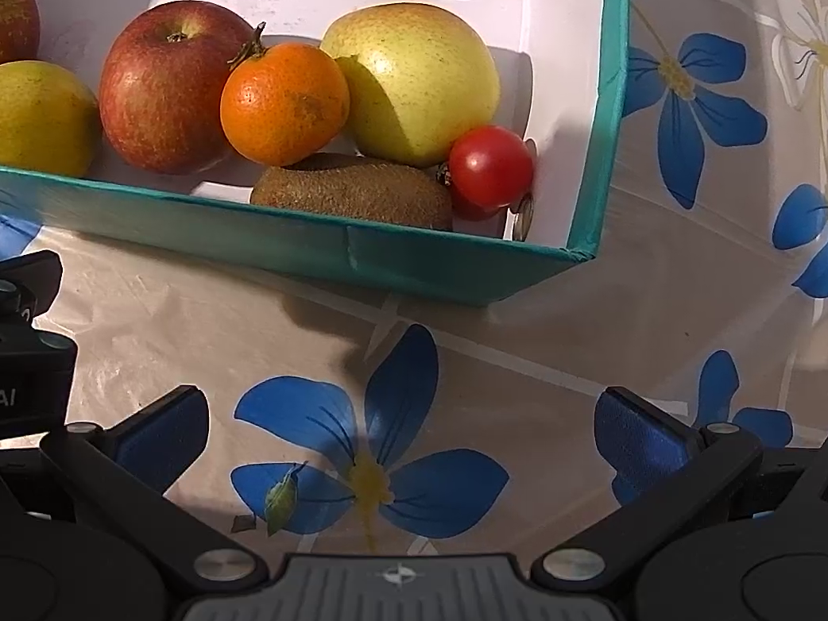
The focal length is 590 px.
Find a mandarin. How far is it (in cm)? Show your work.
Position in the image: (286, 102)
Opposite edges: (227, 138), (339, 68)
Span in pixels = sqrt((339 - 227)^2 + (138 - 68)^2) = 132 px
Actual span: about 4.0 cm
Distance = focal length * actual span / span in pixels = 590 * 4.0 / 132 = 17.9 cm
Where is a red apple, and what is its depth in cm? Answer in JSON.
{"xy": [175, 85], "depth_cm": 17.7}
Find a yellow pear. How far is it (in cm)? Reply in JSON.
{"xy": [16, 121], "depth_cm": 16.9}
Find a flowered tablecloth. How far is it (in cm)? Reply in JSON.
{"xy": [791, 160], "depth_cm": 25.2}
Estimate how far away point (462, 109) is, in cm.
19.2
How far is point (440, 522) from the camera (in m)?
0.213
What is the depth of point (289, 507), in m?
0.210
